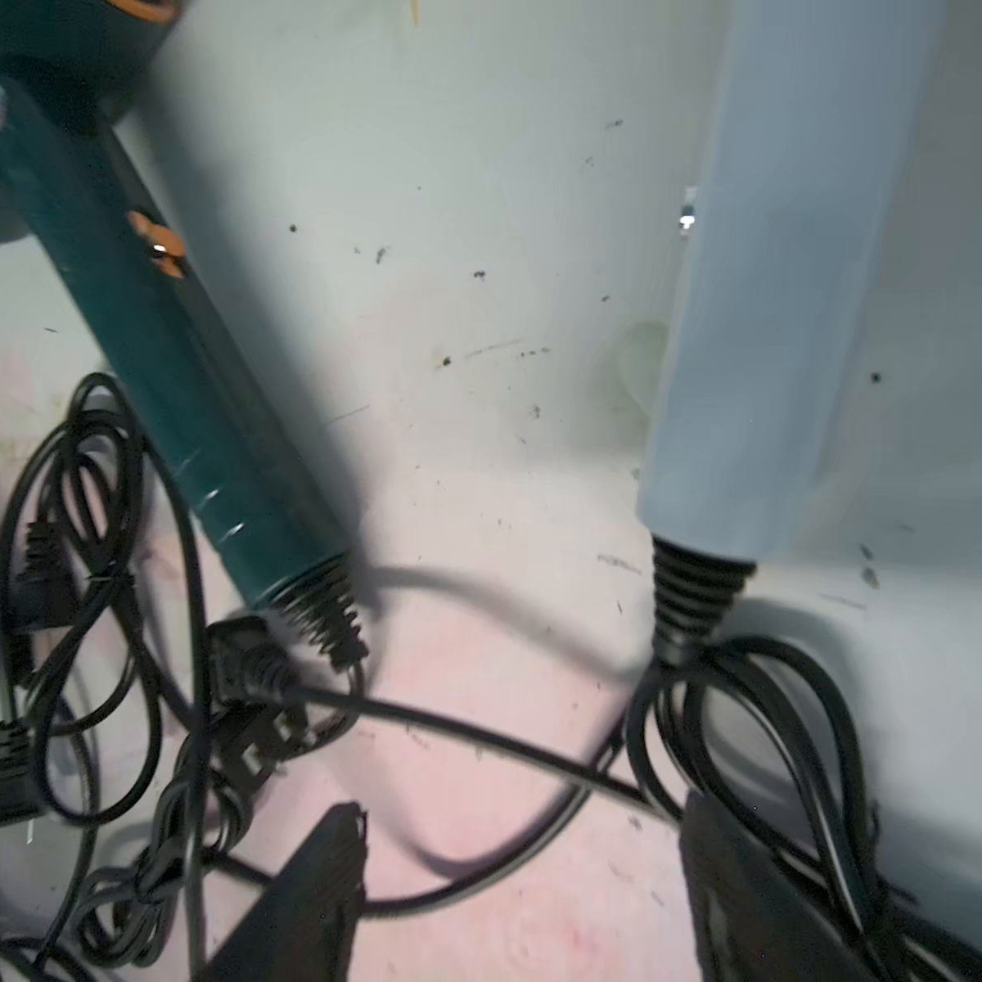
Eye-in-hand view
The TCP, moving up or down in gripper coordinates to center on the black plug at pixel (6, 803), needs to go 5 inches down.
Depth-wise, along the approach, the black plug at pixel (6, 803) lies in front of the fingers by 4 inches.
